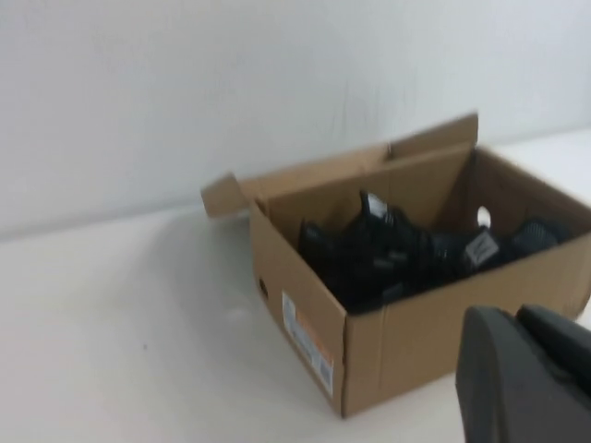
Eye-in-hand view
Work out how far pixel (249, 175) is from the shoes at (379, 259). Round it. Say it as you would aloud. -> thirty-three centimetres
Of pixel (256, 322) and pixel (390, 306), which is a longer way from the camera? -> pixel (256, 322)
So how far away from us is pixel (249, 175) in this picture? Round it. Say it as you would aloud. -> eighty-eight centimetres
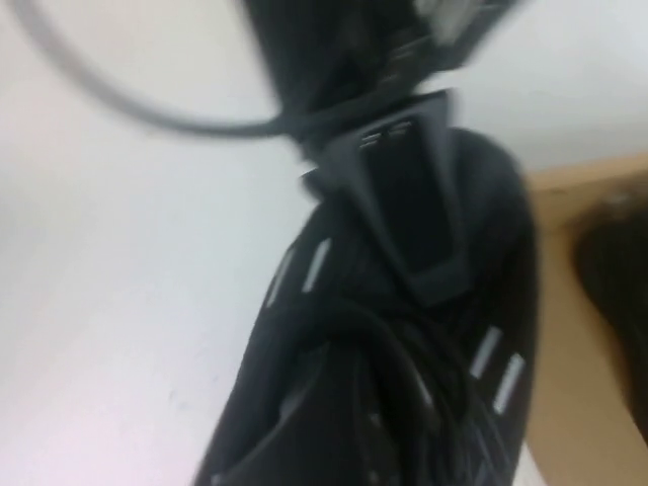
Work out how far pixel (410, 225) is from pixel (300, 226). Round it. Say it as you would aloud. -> twenty-nine centimetres
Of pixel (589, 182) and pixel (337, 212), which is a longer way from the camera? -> pixel (589, 182)
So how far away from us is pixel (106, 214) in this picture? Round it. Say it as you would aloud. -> forty-eight centimetres
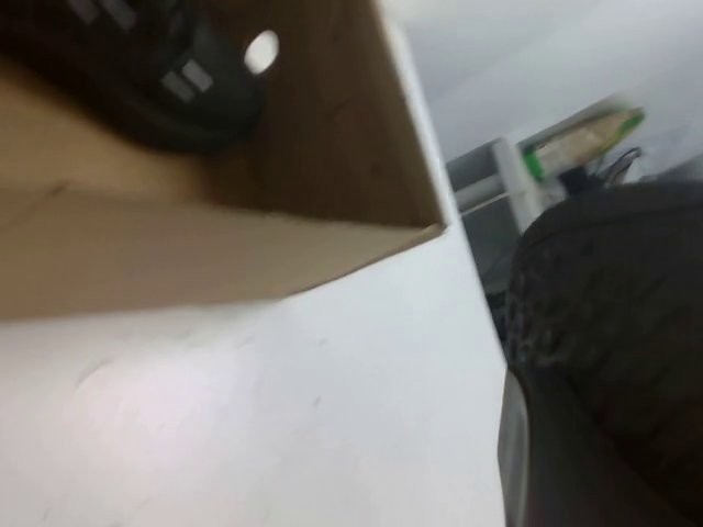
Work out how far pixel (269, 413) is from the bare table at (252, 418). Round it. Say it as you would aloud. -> two centimetres
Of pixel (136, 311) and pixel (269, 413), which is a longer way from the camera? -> pixel (269, 413)
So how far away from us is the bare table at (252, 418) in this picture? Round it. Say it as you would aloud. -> thirty-nine centimetres
